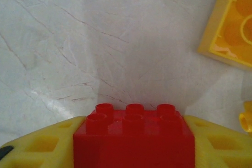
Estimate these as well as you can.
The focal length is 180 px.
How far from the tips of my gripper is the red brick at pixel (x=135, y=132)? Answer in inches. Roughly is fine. Roughly 1 inch.
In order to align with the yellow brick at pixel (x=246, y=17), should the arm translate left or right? Right.
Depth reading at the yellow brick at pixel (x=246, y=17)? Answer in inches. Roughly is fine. Roughly 3 inches.
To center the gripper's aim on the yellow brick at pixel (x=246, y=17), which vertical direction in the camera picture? Up.
